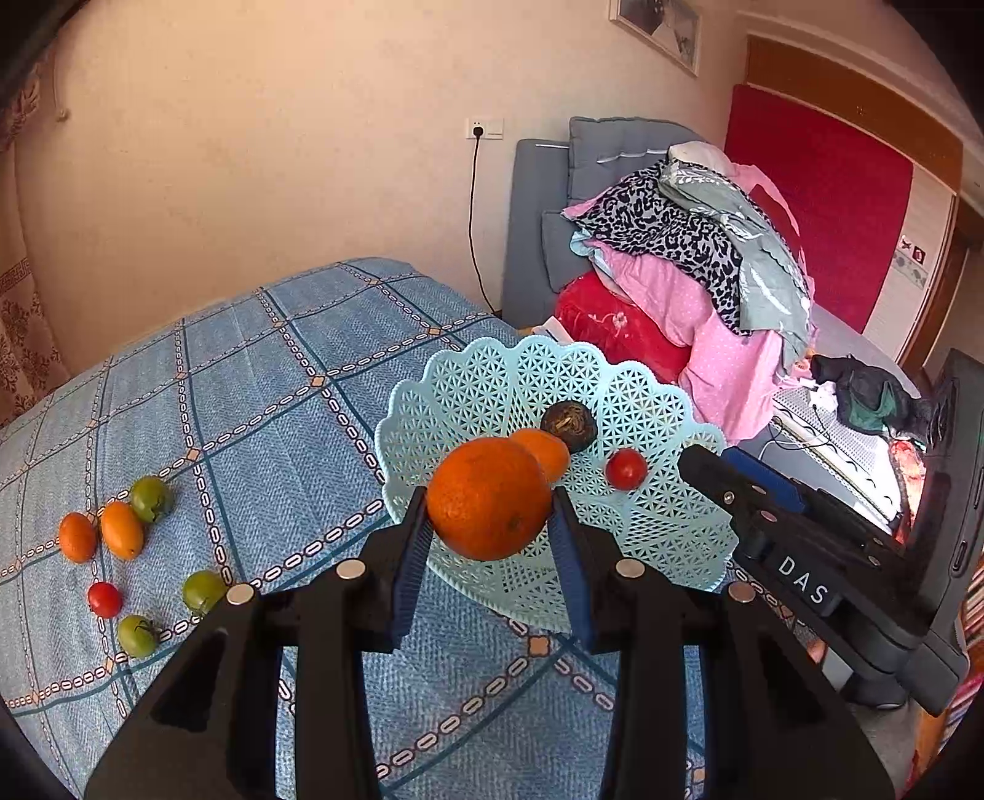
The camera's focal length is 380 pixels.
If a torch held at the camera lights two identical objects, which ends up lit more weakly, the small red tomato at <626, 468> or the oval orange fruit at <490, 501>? The small red tomato.
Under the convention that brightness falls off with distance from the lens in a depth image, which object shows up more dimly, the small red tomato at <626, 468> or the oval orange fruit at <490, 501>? The small red tomato.
